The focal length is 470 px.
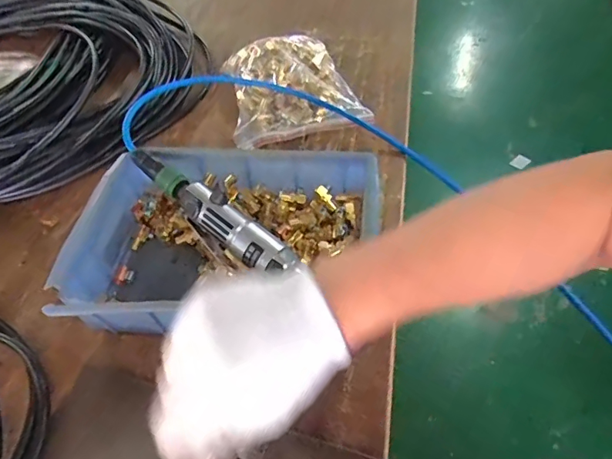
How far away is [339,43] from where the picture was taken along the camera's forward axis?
2.725 ft

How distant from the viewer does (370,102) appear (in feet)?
2.46

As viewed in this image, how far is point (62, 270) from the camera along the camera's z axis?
0.44m

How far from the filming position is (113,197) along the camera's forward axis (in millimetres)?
517

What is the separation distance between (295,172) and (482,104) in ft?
5.88

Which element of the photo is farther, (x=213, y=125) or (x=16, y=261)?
(x=213, y=125)

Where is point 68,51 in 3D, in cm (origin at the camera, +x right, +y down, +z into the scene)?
(-41.1, -30.7, 81.2)

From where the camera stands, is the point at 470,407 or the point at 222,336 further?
the point at 470,407

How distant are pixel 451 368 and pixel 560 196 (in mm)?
913

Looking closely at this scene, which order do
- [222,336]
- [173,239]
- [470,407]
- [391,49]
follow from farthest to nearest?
[470,407] > [391,49] > [173,239] > [222,336]

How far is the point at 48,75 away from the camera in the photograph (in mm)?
765

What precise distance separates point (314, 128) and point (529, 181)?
35.6 cm

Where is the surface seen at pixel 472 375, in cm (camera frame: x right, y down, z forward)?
(41.2, 36.3, 116.6)

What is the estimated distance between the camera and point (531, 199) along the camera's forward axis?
35.2 cm

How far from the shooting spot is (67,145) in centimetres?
63.0

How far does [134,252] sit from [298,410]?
31.3 cm

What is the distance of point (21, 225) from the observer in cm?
60.1

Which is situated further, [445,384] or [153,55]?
[445,384]

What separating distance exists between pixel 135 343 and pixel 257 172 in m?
0.23

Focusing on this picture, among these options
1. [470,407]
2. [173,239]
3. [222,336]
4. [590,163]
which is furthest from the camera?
[470,407]

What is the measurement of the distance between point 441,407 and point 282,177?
32.39 inches

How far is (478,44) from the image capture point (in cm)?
219.2

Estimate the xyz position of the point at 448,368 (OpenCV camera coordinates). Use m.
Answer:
(0.355, 0.345, 1.166)
